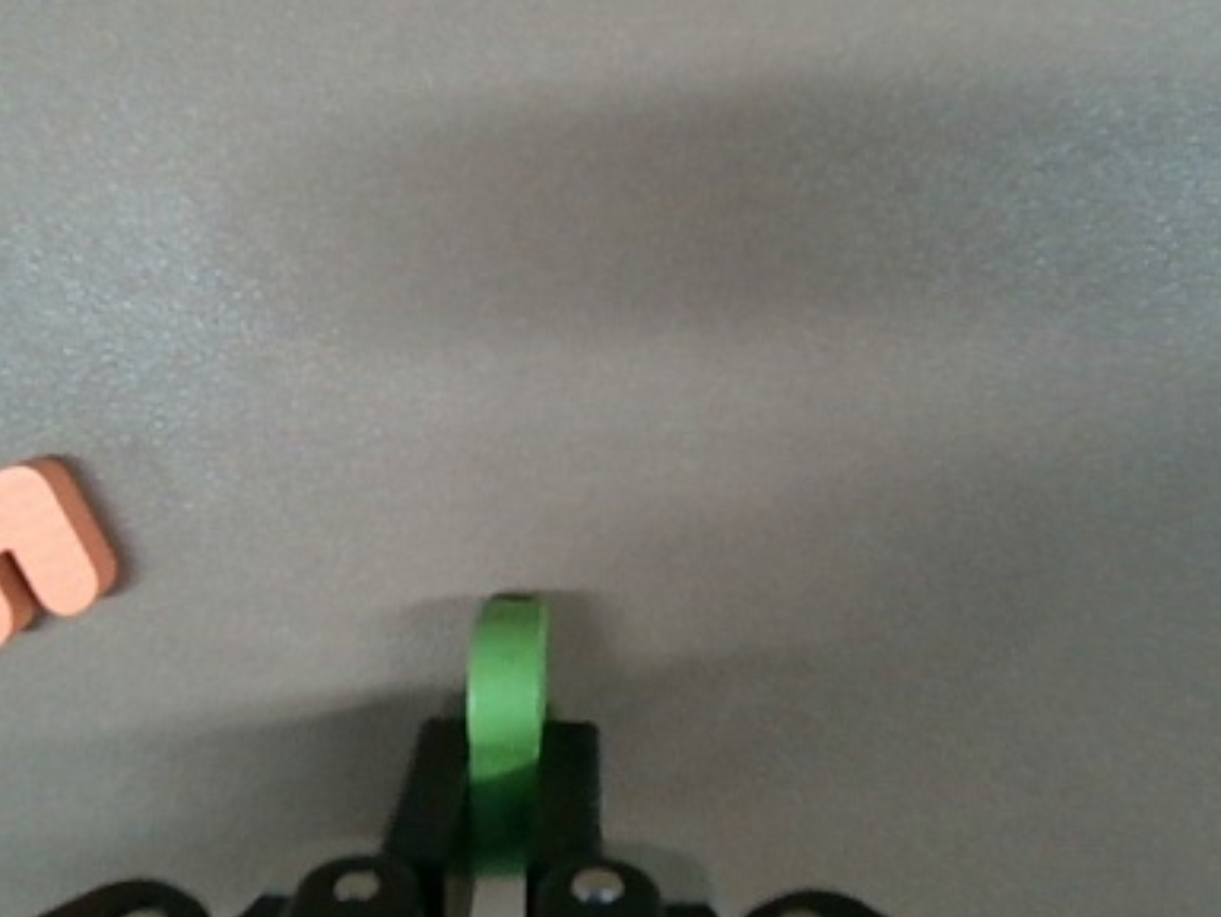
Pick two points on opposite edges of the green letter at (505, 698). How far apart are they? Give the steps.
Real size ≈ 3.2 cm
Edges: (505, 598), (505, 870)
Size in pixels = 870 − 598 = 272 px
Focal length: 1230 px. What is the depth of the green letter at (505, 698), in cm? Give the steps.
Depth = focal length × real size ÷ size in pixels = 1230 × 3.2 ÷ 272 = 14.5 cm
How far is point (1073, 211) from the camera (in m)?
0.162
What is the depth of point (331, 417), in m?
0.161
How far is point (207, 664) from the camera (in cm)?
16.3
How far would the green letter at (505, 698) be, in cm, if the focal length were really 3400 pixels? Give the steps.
Depth = focal length × real size ÷ size in pixels = 3400 × 3.2 ÷ 272 = 40.0 cm
